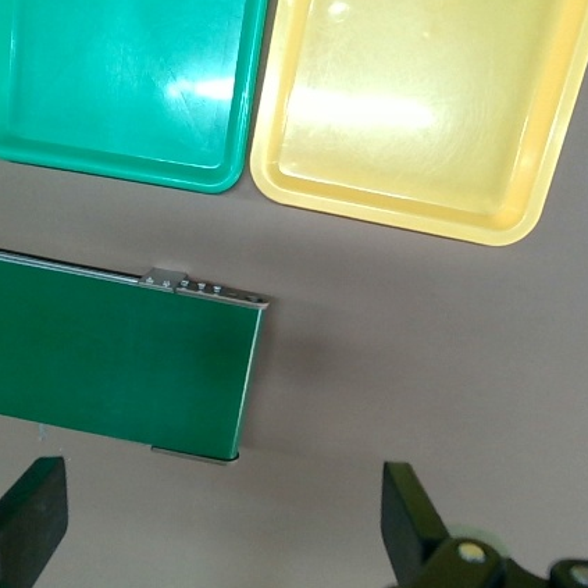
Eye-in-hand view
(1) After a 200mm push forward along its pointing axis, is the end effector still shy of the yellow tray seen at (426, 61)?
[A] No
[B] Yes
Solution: B
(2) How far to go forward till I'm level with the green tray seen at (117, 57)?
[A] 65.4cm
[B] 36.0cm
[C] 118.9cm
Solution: B
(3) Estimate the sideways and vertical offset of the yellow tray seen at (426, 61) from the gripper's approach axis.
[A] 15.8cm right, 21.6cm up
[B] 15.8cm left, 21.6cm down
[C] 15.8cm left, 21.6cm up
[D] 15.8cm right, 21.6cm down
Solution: A
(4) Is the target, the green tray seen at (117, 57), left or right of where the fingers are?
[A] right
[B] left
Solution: B
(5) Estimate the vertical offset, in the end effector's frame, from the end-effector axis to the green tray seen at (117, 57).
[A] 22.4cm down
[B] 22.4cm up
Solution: B
